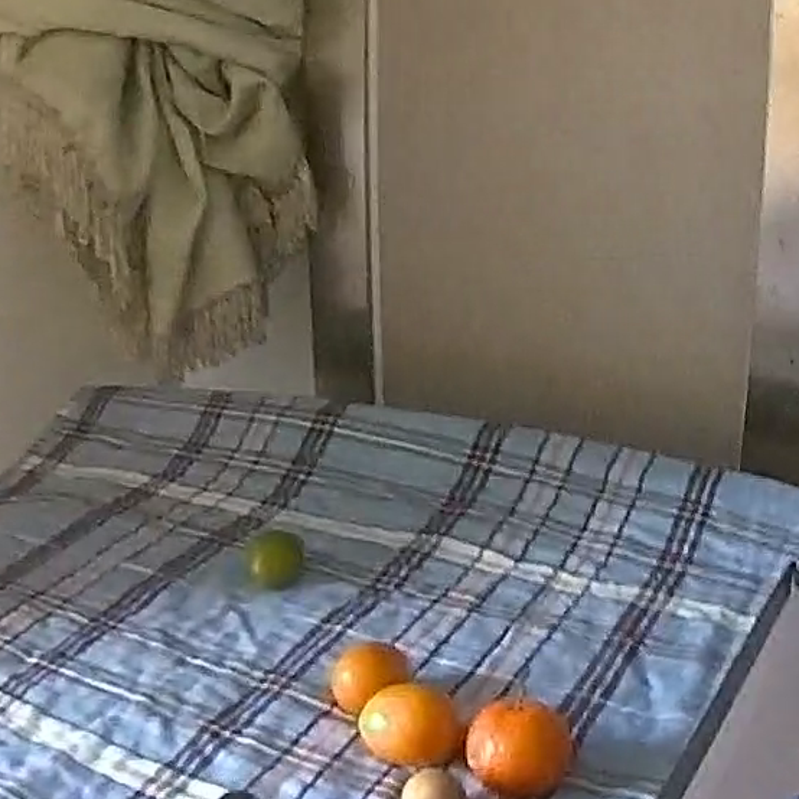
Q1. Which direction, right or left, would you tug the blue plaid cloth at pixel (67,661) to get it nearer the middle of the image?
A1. Right.

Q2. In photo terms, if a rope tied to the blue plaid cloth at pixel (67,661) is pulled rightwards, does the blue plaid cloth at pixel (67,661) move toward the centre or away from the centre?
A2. Toward the centre.

